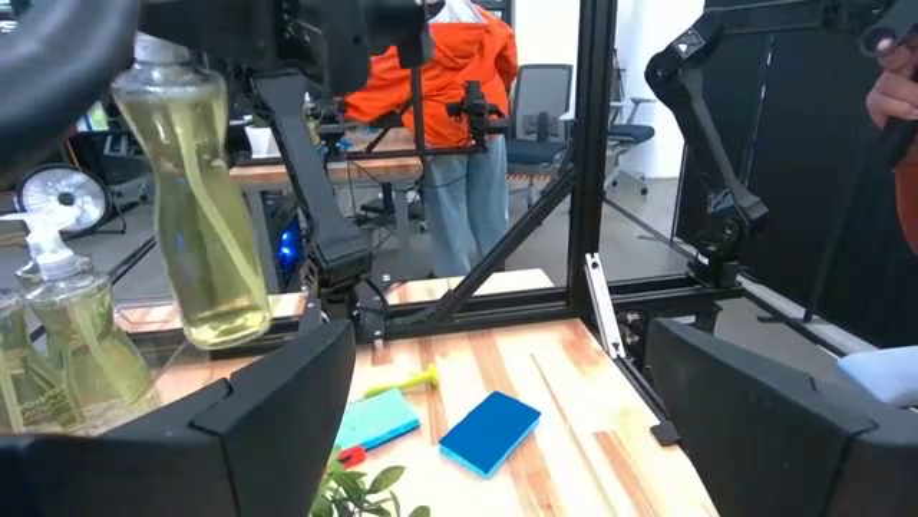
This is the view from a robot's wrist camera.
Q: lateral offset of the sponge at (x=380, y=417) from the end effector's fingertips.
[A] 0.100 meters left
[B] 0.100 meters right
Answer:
[A]
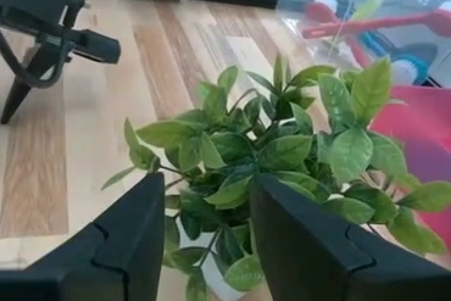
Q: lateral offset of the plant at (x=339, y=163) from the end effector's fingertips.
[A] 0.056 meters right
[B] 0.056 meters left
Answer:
[A]
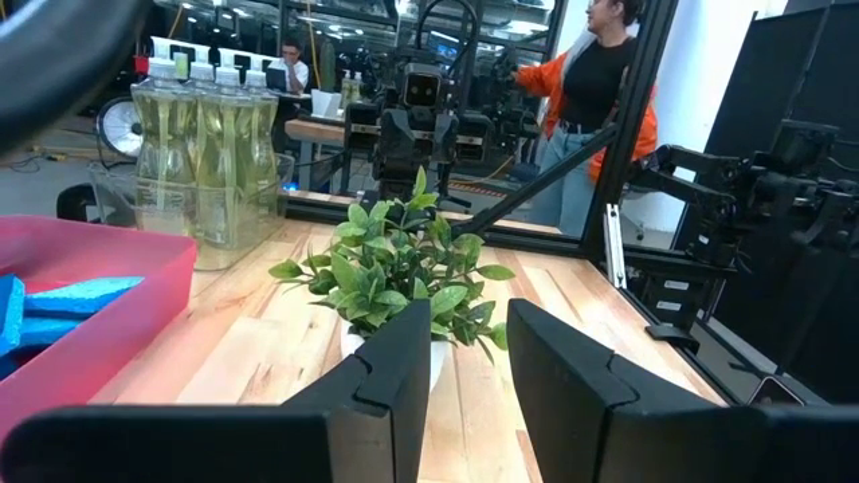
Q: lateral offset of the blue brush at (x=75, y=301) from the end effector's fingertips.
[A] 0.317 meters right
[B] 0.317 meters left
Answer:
[B]
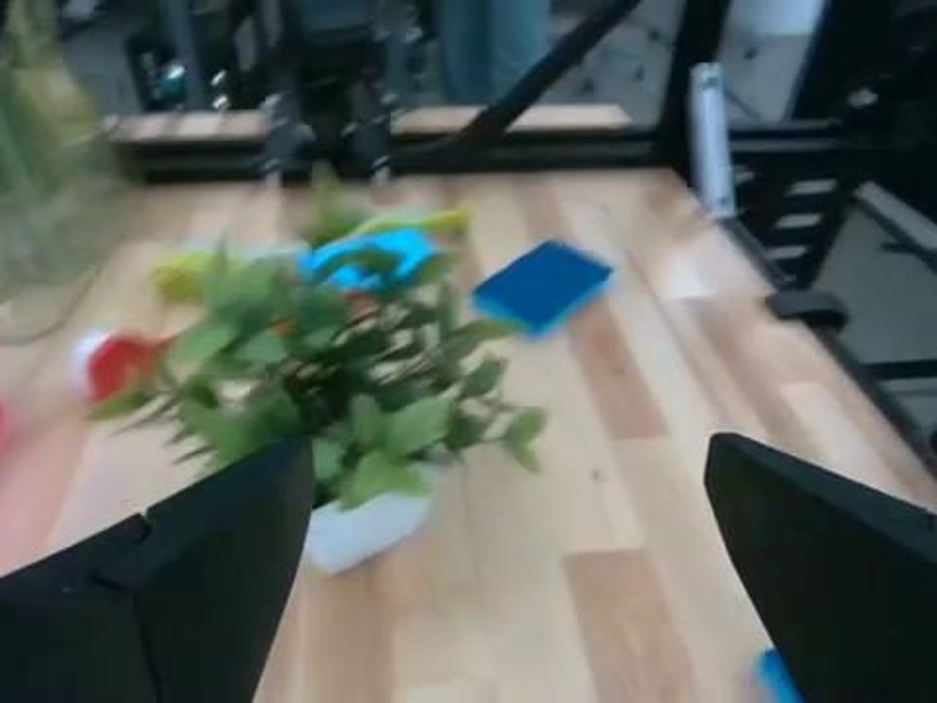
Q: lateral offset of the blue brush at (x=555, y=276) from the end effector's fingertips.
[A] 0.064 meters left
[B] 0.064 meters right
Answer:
[B]
